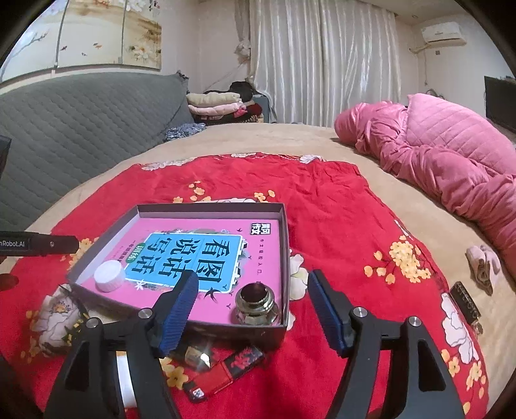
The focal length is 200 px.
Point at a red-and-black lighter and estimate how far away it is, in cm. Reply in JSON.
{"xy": [226, 371], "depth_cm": 13.7}
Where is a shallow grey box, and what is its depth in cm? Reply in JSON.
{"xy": [285, 245], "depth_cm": 25.4}
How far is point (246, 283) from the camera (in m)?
0.229
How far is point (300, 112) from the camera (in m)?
2.399
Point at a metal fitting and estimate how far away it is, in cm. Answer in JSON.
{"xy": [255, 302], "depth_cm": 16.6}
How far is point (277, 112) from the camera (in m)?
2.433
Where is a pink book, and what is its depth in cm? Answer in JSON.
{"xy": [258, 255], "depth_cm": 27.2}
